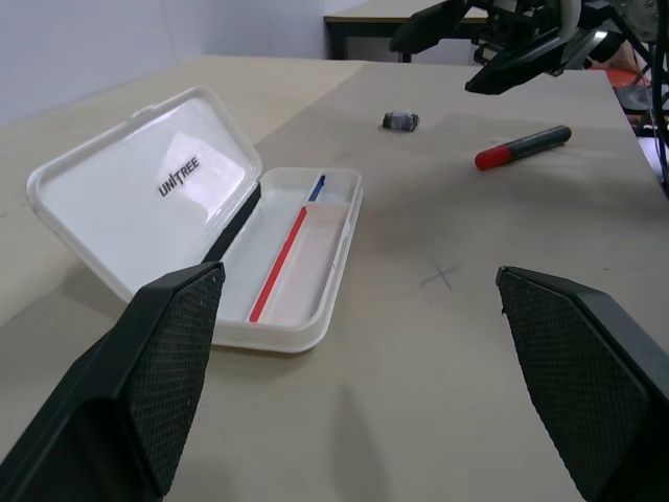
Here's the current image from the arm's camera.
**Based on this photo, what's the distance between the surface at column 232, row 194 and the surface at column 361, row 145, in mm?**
About 198mm, straight-line.

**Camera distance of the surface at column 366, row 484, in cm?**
I'd say 15.6cm.

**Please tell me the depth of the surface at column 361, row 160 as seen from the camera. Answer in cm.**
It's about 41.7cm away.

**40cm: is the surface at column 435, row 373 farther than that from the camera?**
No.

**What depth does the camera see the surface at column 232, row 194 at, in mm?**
About 300mm.

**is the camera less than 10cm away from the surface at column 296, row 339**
No.

